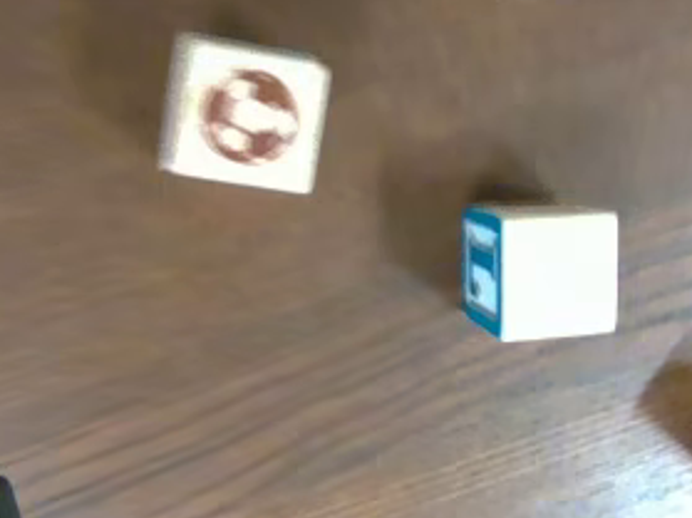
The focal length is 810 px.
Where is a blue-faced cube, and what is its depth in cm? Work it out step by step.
Location: (539, 273)
Edges: (462, 273), (616, 273)
Size in pixels = 616 - 462 = 154 px
Real size: about 4.0 cm
Depth = focal length * real size / size in pixels = 810 * 4.0 / 154 = 21.0 cm
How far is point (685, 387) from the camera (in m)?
0.246
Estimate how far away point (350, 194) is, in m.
0.219
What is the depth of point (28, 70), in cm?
19.9
